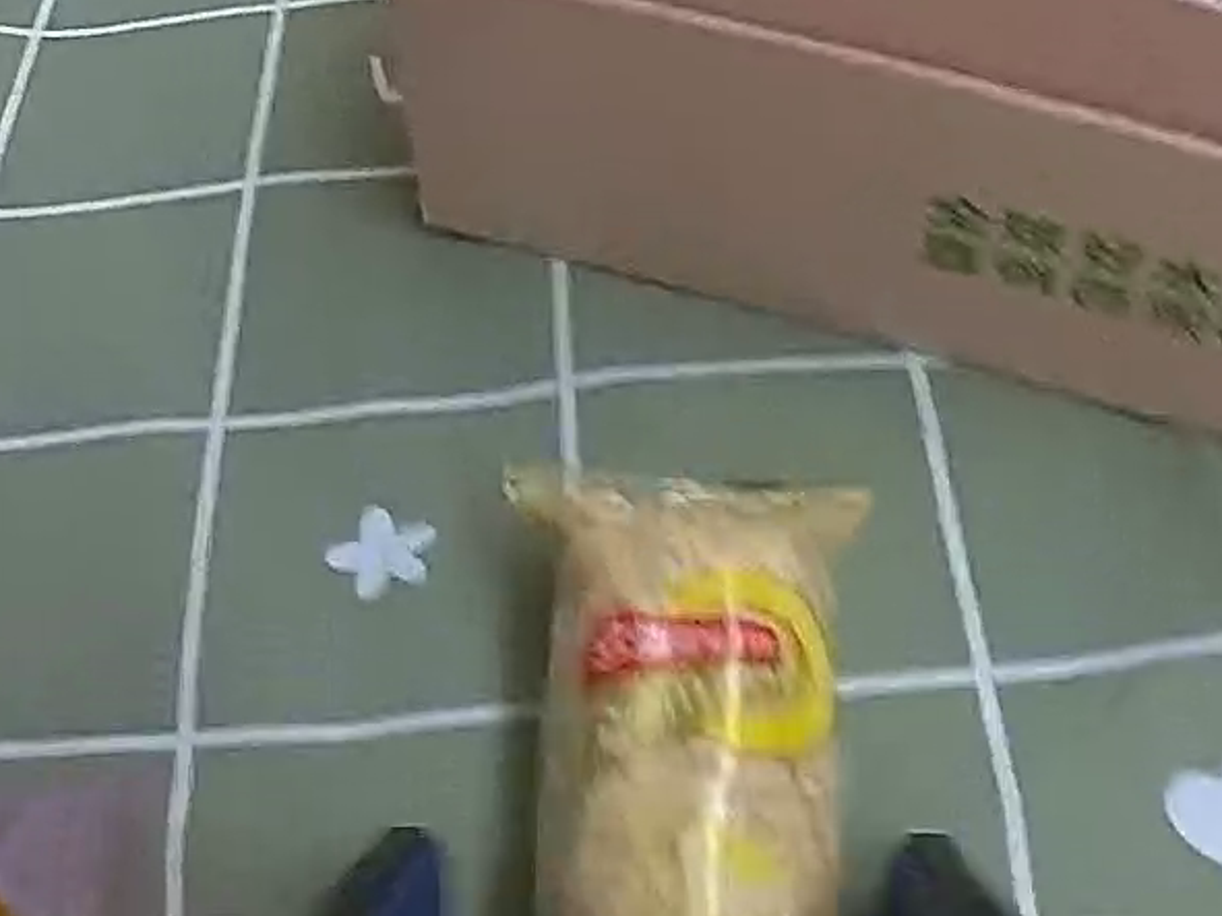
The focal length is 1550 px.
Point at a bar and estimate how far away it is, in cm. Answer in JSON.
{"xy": [697, 883], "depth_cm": 14.7}
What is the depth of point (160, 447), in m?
0.208
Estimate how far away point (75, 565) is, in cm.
19.7
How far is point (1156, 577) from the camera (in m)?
0.191
